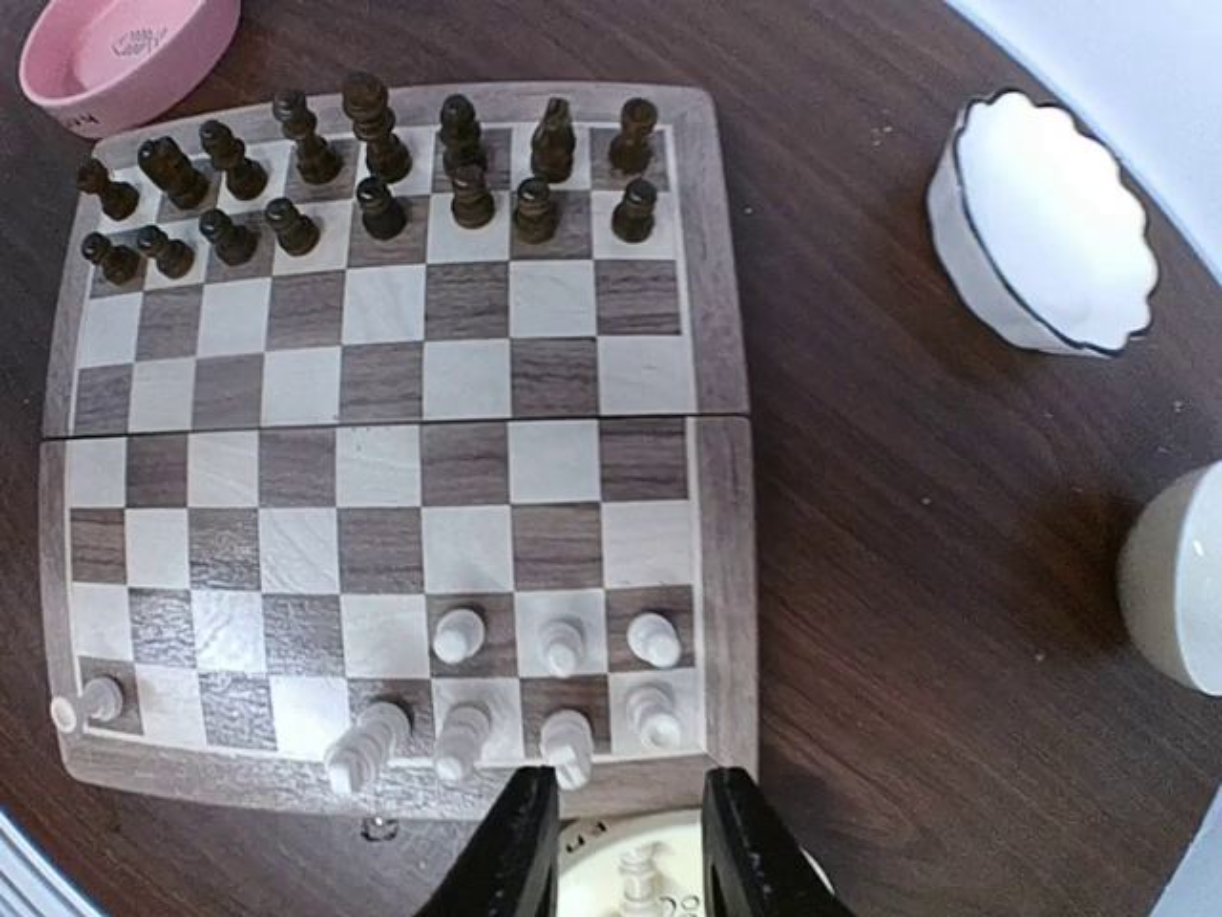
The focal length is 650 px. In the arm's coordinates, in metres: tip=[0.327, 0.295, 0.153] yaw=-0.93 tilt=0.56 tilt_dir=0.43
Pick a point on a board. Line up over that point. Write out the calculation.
Board: at (401, 478)
Where the gripper would land: (585, 662)
Gap right in the image ≈ -0.061 m
Gap up in the image ≈ 0.063 m
Image right, in the arm's axes = (cos(yaw), sin(yaw)) = (cos(-0.93), sin(-0.93)) = (0.598, -0.802)
Image up, in the arm's axes = (-sin(yaw), cos(yaw)) = (0.802, 0.598)
Move = gap right × image right + gap up × image up = -0.061 × (0.598, -0.802) + 0.063 × (0.802, 0.598) = (0.014, 0.087) m
New position = tip + move = (0.327, 0.295) + (0.014, 0.087) = (0.341, 0.382) m
Length of the move = √(0.014² + 0.087²) = 0.088 m
Lined up already (within 0.02 m)? 0.088 ≥ 0.02, so no
